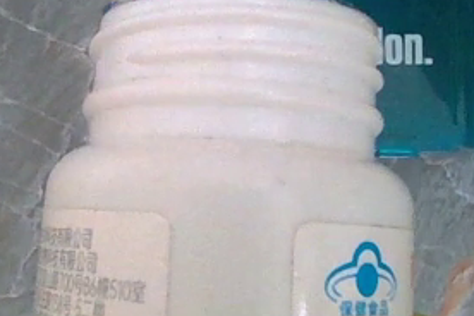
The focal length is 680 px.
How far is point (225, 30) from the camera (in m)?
0.069
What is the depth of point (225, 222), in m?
0.062
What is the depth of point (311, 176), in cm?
6.5
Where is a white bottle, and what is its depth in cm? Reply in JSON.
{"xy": [232, 215], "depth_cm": 6.2}
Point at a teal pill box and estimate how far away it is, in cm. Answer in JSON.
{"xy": [473, 69], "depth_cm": 12.6}
